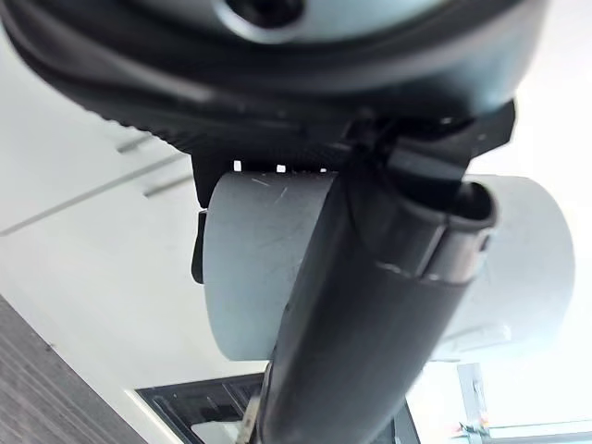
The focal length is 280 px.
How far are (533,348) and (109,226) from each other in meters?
0.563

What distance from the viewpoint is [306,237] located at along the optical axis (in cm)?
8.7

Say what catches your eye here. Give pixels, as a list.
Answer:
- cup [527, 268]

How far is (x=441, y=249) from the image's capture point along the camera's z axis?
0.168 ft

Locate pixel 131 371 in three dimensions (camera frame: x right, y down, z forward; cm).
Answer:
(-42.0, 32.8, 66.7)

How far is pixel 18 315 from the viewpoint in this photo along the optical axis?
0.608m

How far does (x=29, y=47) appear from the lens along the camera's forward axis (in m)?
0.045

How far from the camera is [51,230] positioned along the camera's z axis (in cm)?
50.9

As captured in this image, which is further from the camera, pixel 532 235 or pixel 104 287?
pixel 104 287

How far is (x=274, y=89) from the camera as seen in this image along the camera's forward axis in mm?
46

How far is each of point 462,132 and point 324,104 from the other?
0.090ft

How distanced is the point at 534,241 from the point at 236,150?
0.101m

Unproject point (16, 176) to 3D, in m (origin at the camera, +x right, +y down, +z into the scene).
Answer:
(-0.495, -0.096, 0.469)

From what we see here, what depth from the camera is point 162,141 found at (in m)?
0.387

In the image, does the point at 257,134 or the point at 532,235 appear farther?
the point at 532,235

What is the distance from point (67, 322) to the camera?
2.054 feet

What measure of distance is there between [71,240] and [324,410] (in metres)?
0.616

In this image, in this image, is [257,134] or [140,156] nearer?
[257,134]
